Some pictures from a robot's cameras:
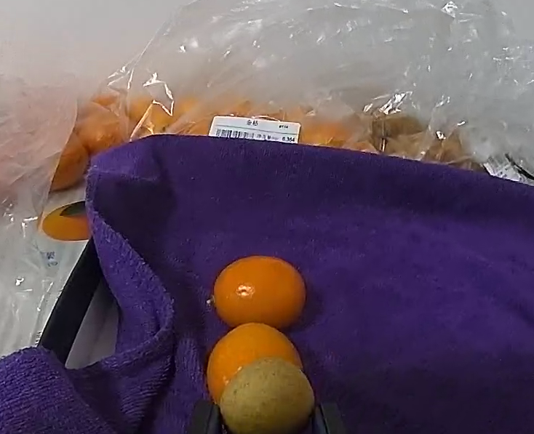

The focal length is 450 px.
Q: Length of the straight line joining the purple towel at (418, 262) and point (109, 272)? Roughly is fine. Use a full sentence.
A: In the real scene, the purple towel at (418, 262) and point (109, 272) are separated by 153 millimeters, point to point.
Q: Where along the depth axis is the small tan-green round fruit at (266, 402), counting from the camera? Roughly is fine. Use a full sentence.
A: Measured from the camera, the small tan-green round fruit at (266, 402) is 102 millimeters away.
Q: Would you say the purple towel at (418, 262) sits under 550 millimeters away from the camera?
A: Yes.
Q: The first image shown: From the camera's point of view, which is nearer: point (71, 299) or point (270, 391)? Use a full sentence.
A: Weighing point (71, 299) against point (270, 391) for camera distance, the nearer is point (270, 391).
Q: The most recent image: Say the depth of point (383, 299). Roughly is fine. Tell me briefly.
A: In camera coordinates, point (383, 299) has a depth of 200 millimeters.
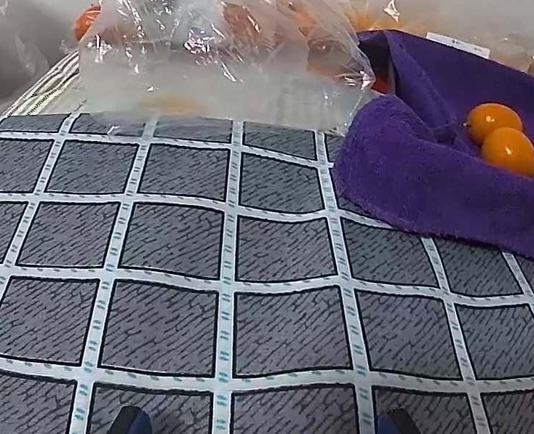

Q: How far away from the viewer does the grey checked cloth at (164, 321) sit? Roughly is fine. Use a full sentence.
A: The camera is separated from the grey checked cloth at (164, 321) by 138 millimeters.
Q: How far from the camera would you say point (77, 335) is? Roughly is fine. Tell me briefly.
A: Looking through the camera, point (77, 335) is about 130 millimeters away.
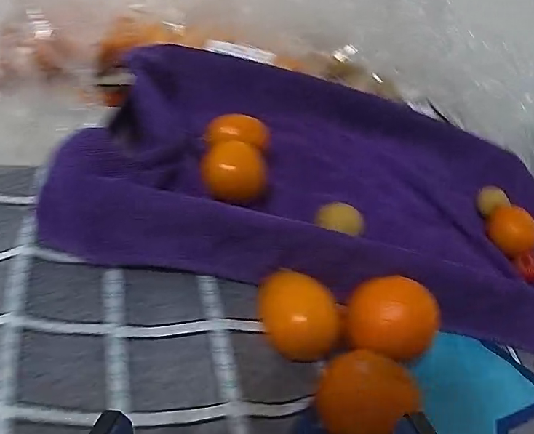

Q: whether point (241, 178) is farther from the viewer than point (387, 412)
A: Yes.
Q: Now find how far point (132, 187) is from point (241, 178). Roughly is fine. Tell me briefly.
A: The distance of point (241, 178) from point (132, 187) is about 64 millimeters.
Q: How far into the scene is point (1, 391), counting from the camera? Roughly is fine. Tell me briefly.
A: Point (1, 391) lies at roughly 128 millimeters from the camera.
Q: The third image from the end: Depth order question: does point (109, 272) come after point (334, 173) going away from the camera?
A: No.
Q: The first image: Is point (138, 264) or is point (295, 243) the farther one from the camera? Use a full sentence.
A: Of point (138, 264) and point (295, 243), the one with the larger depth is point (295, 243).
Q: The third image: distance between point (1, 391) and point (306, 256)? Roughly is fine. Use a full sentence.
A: A straight line from point (1, 391) to point (306, 256) would be 133 millimeters long.
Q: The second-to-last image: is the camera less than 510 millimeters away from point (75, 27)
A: Yes.
